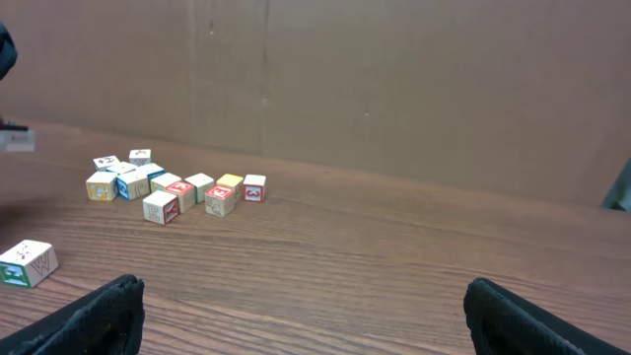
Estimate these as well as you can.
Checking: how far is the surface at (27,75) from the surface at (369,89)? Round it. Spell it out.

Twenty-seven inches

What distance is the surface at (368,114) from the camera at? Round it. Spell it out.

Twenty-three inches

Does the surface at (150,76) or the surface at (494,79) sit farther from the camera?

The surface at (150,76)

